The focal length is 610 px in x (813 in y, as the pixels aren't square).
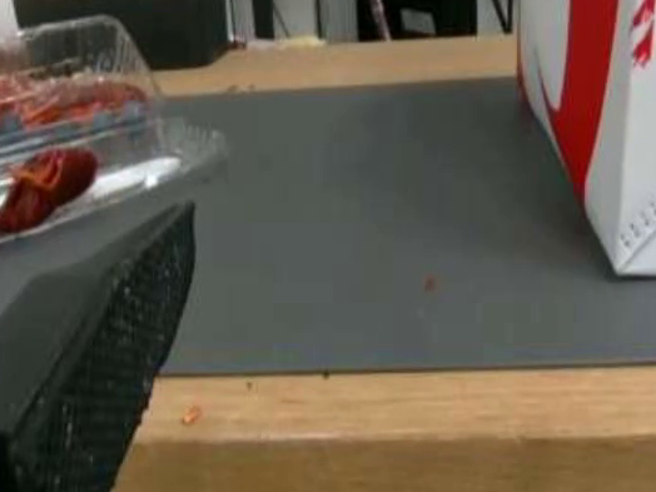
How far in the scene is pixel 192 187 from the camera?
389 mm

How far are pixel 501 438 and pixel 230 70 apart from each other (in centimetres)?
60.0

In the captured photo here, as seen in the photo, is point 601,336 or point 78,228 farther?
point 78,228

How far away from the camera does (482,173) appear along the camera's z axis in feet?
1.16

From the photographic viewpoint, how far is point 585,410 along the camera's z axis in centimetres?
18.7

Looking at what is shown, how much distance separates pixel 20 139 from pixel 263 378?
11.47 inches

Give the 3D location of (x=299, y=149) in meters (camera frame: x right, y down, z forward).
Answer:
(-0.019, -0.051, 0.435)

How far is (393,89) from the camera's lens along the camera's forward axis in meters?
0.56

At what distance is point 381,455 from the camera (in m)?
0.19

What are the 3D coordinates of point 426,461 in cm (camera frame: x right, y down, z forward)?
(3.1, 5.0, 19.0)

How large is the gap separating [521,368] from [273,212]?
172 mm

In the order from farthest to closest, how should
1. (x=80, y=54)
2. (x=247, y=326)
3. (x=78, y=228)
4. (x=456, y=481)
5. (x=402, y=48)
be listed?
1. (x=402, y=48)
2. (x=80, y=54)
3. (x=78, y=228)
4. (x=247, y=326)
5. (x=456, y=481)

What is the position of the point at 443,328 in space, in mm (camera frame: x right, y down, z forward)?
(45, 24, 230)

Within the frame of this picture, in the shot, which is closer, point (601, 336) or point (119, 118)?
point (601, 336)

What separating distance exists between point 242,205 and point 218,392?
145mm

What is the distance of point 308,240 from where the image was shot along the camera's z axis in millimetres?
305

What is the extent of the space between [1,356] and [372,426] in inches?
5.02

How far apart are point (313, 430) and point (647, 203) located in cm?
14.4

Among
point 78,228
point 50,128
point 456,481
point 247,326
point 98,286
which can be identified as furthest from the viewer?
point 50,128

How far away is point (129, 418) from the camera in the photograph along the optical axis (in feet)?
0.33

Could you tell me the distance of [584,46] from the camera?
25.6 cm

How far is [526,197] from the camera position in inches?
12.50

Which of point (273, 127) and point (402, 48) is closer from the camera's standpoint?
point (273, 127)
